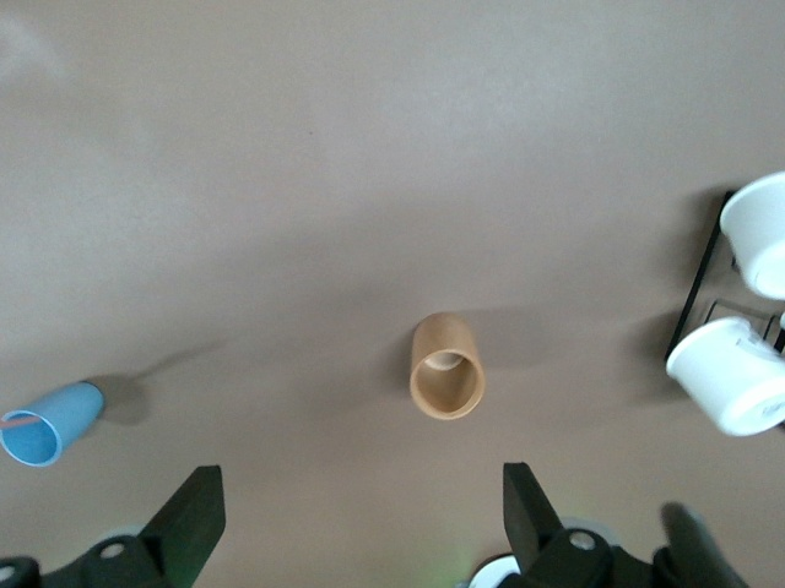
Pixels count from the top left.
the tan brown cylindrical cup lateral offset from the jaws:
82 mm to the right
the tan brown cylindrical cup forward offset from the jaw tips along the gripper's pointing direction:
430 mm
